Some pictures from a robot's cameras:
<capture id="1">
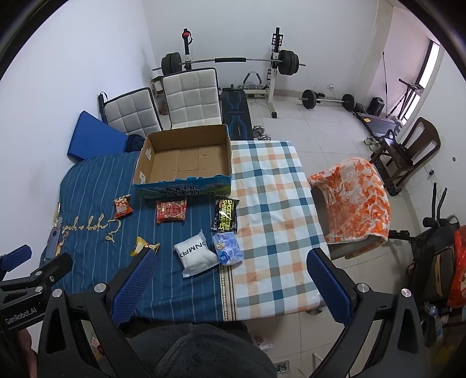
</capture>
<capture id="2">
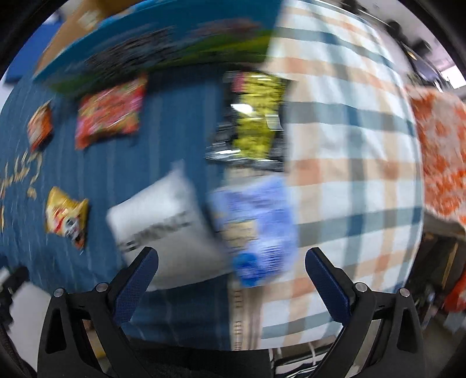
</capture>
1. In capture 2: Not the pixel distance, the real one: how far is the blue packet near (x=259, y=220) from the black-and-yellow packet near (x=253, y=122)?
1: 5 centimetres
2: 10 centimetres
2
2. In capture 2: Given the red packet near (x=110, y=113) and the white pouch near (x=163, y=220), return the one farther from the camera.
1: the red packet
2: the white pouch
1
